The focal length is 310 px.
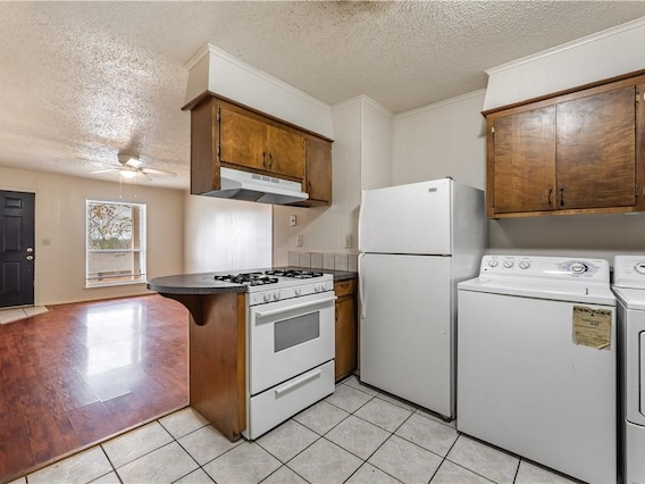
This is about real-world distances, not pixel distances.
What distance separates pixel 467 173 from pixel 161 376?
3.23 metres

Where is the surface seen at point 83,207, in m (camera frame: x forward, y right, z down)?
(5.91, -4.61, -0.67)

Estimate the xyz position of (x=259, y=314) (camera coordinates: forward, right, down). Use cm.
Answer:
(187, -38, 43)

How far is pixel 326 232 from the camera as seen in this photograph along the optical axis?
10.1 feet

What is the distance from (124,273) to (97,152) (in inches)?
126

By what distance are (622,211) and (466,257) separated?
871 millimetres

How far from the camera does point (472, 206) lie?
2379mm

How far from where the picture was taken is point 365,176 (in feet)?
9.45

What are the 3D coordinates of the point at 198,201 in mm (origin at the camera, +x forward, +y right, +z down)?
(6945, -2792, -905)

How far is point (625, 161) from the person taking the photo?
1.87 metres

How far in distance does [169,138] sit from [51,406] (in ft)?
9.74

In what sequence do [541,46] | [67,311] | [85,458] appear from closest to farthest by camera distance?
[85,458]
[541,46]
[67,311]

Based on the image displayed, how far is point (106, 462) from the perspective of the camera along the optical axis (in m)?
1.67

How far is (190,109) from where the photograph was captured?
7.59 feet

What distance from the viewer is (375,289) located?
97.3 inches

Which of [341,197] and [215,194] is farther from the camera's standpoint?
[341,197]

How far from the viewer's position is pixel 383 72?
243 centimetres

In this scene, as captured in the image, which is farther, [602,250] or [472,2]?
[602,250]

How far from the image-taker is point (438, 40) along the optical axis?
2045 mm

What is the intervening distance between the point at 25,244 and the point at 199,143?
5237 mm

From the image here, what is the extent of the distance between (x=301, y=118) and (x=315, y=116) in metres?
0.20

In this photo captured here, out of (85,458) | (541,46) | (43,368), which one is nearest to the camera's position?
(85,458)
